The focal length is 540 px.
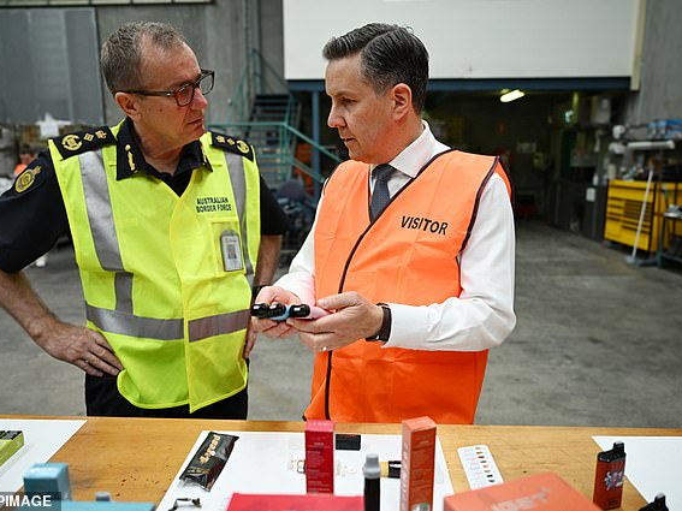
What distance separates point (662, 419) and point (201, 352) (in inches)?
120

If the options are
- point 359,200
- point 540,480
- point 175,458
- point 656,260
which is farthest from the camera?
point 656,260

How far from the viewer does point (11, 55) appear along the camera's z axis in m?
11.3

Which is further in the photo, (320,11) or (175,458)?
(320,11)

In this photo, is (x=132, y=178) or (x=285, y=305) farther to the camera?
(x=132, y=178)

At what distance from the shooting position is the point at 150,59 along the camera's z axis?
58.2 inches

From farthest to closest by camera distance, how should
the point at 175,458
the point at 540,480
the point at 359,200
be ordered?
the point at 359,200, the point at 175,458, the point at 540,480

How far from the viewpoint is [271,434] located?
1.27 meters

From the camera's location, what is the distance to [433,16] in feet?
29.5

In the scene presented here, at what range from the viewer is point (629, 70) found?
9092mm

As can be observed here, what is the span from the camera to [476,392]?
1.45m

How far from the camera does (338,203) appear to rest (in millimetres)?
1507

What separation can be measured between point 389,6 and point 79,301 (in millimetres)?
6793

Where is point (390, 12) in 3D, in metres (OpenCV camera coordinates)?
(0.84, -4.13, 9.14)

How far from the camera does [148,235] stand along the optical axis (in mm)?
1512

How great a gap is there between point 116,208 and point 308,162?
1129cm

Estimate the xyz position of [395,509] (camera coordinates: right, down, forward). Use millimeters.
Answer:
(101, 474, 1003)

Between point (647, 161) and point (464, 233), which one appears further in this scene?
point (647, 161)

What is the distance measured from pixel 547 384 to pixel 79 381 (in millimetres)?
3329

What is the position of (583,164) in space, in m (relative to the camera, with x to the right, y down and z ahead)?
(4.89, -1.84, 10.87)

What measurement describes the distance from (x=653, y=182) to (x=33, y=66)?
11869mm

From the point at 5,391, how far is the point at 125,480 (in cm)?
324

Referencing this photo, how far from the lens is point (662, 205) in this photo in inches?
294
